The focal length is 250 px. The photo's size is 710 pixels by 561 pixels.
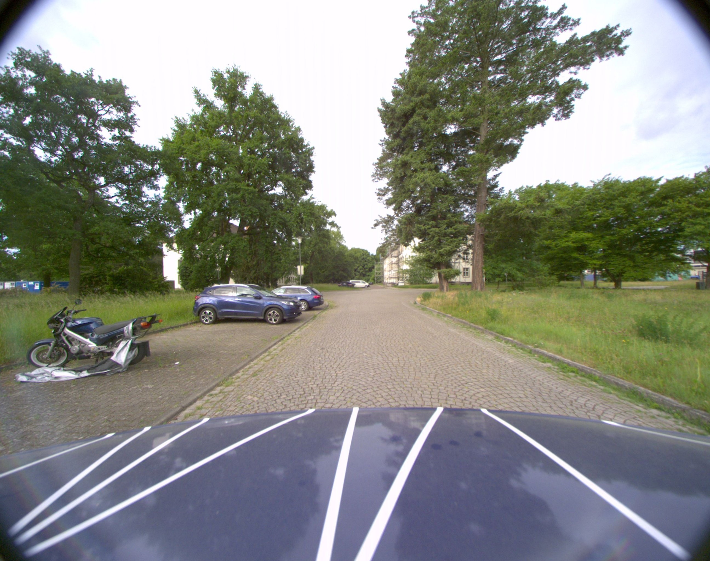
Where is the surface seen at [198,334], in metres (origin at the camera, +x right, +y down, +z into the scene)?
(-5.48, 1.75, 8.63)

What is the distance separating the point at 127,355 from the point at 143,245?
1020 inches

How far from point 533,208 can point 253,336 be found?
1696 cm

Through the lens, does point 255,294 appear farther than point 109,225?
No

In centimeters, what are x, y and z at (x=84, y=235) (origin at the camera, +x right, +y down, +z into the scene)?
(-2154, -381, 1978)

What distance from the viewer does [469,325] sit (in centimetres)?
909

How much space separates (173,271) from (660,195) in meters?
77.3

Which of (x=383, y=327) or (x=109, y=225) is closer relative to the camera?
(x=383, y=327)

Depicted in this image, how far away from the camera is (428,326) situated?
9.30 m

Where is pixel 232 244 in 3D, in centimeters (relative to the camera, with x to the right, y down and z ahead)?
(-1316, -412, 2642)

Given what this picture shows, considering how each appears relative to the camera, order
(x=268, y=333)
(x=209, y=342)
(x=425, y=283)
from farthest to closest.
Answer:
(x=425, y=283) > (x=268, y=333) > (x=209, y=342)

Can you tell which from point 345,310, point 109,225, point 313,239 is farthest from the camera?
point 313,239

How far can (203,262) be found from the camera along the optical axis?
2797 cm

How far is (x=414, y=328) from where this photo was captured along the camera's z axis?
9021mm

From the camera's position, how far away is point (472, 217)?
23.4 m

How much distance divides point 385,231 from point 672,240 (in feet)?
78.1

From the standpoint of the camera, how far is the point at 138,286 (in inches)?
1043

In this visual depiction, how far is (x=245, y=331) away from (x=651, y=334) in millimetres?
10931

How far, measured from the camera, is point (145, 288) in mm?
26649

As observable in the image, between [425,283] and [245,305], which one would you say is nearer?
[245,305]

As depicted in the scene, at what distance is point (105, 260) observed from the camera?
989 inches

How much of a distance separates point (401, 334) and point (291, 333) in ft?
12.3

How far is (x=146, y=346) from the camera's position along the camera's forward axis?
190 inches
